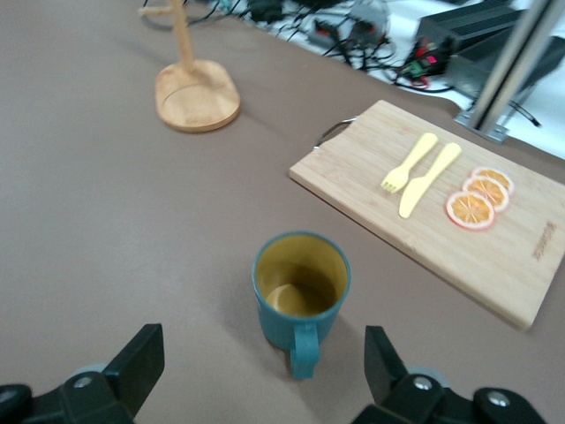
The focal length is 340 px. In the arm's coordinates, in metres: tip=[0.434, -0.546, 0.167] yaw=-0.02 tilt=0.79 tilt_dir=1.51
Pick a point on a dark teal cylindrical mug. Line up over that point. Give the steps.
Dark teal cylindrical mug: pixel (301, 274)
Going straight down, the gripper lands at: (269, 415)
Error right in the image: about 0.032 m
Error up in the image: about 0.126 m
Image right, in the arm's axes = (cos(yaw), sin(yaw)) = (cos(-0.02), sin(-0.02)) = (1.000, -0.020)
Image up, in the arm's axes = (-sin(yaw), cos(yaw)) = (0.020, 1.000)
Move = error right * image right + error up * image up = 0.032 * (1.000, -0.020) + 0.126 * (0.020, 1.000) = (0.035, 0.125) m
New position = tip + move = (0.434, -0.546) + (0.035, 0.125) = (0.469, -0.421) m
Distance to move = sqrt(0.035^2 + 0.125^2) = 0.130 m
Lined up to begin with (within 0.02 m)? 0.130 >= 0.02, so no
